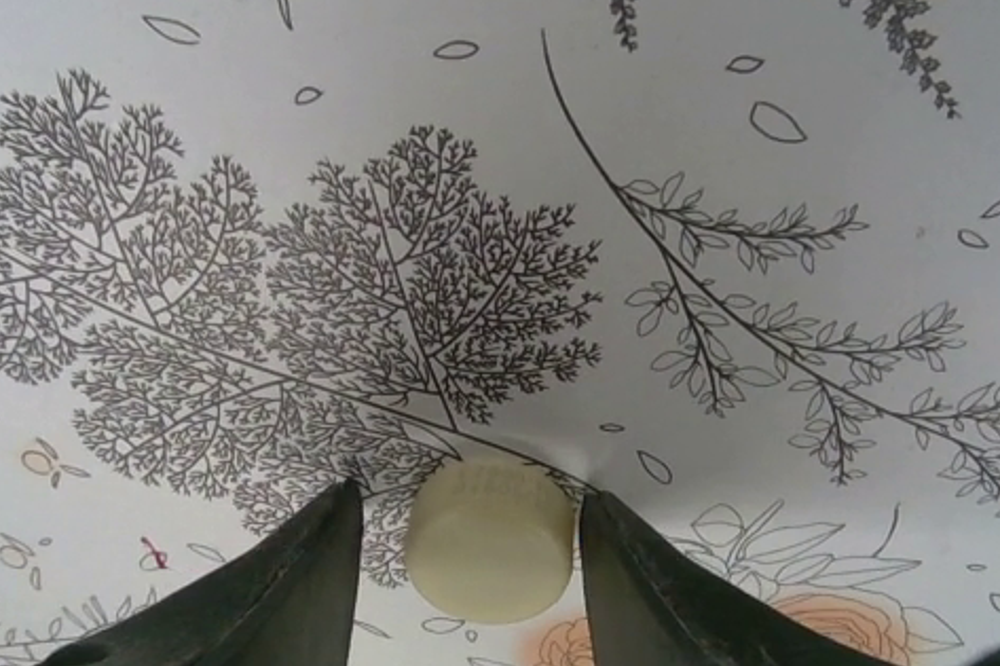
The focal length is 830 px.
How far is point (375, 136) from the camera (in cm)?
11.6
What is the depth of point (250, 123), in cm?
11.7
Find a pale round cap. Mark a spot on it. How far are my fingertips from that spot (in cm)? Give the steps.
Where the fingertips would meet: pixel (467, 503), depth ≈ 14.9 cm
Pale round cap: pixel (489, 527), depth ≈ 13.8 cm
Forward = object depth - fingertip depth = 13.8 - 14.9 = -1.1 cm
Right of the fingertips ≈ 0.4 cm
Down from the fingertips ≈ 0.3 cm
Distance = √(forward² + right² + down²) = √((-1.1)² + 0.4² + 0.3²) = 1.2 cm
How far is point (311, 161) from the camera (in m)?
0.119
